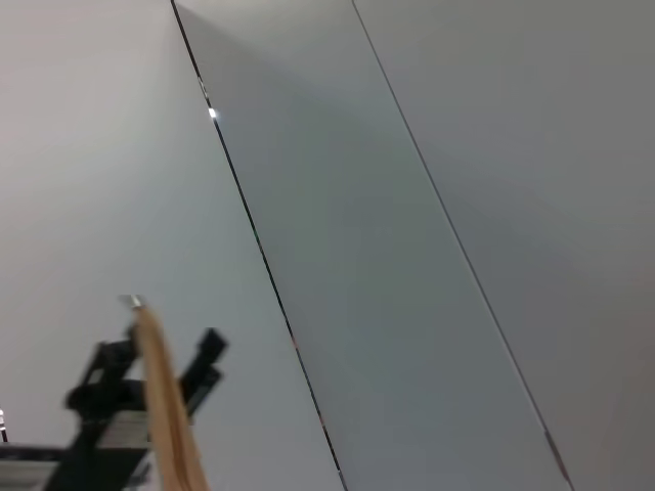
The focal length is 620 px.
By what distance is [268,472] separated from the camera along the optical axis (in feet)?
2.861

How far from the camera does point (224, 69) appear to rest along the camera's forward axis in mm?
1027

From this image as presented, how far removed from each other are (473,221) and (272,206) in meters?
0.409

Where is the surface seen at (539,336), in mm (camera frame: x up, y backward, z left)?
(-84, -586, -193)

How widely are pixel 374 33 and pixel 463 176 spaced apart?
0.211m

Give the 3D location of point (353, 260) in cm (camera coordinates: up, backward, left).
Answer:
(-1.7, -80.8, -2.5)

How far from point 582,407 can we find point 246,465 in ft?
1.594

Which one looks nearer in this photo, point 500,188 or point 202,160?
point 500,188

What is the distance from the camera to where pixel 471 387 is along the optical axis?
2.188 feet

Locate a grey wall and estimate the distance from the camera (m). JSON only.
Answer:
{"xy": [430, 205], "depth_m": 0.678}

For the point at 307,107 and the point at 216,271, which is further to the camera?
the point at 216,271

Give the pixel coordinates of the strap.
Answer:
(168,419)

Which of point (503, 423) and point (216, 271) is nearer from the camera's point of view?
point (503, 423)

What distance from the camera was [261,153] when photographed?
3.172 feet

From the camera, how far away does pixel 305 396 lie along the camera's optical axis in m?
0.937

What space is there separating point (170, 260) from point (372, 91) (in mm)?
411

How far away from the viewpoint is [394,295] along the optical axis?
748 mm

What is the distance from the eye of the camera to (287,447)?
896 mm

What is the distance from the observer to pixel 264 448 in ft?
2.893
